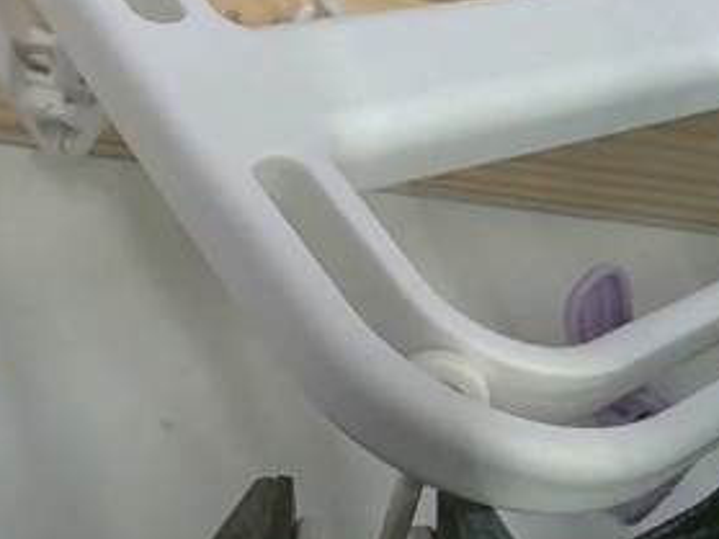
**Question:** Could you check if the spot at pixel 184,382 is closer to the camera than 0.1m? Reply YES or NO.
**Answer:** NO.

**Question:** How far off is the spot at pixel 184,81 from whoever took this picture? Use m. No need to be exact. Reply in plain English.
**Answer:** From where the picture was taken, the spot at pixel 184,81 is about 0.14m away.

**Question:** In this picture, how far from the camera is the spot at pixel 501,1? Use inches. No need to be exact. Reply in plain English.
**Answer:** Looking through the camera, the spot at pixel 501,1 is about 7in away.

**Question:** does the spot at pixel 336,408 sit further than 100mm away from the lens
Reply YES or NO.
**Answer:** YES.

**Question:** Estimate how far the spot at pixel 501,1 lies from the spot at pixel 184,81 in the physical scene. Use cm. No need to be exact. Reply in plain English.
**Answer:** The Euclidean distance from the spot at pixel 184,81 to the spot at pixel 501,1 measures 6cm.

